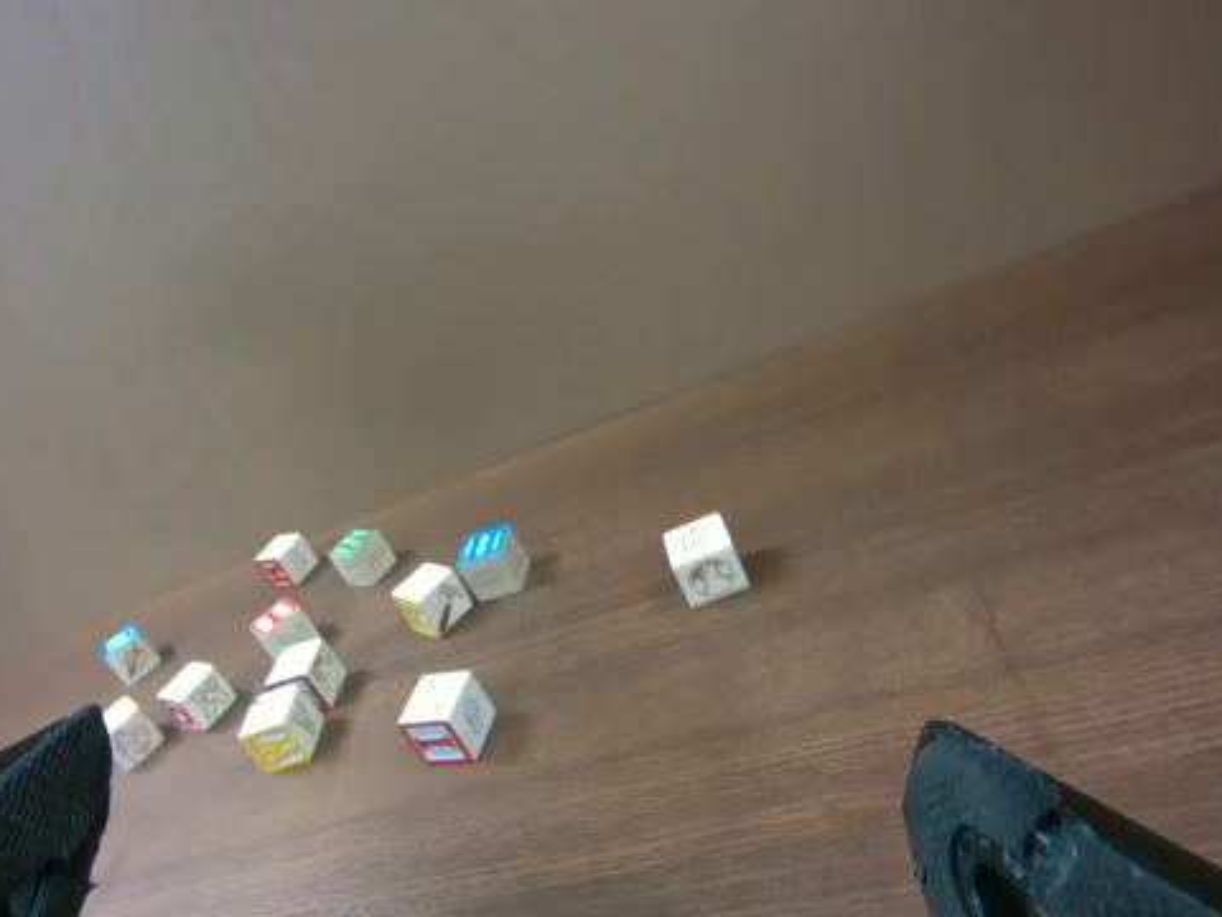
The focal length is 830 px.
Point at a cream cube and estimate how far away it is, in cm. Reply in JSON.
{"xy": [446, 724], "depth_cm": 36.5}
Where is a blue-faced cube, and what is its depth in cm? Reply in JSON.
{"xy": [492, 561], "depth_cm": 47.3}
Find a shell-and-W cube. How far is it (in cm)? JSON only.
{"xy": [428, 597], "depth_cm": 47.1}
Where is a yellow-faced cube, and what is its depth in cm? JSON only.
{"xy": [281, 727], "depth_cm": 42.3}
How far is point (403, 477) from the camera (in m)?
0.68
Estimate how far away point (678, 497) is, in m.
0.49
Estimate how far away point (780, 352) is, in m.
0.60
